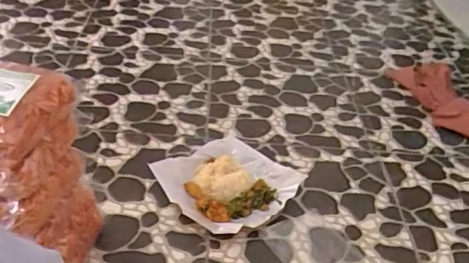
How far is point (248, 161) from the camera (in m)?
0.933
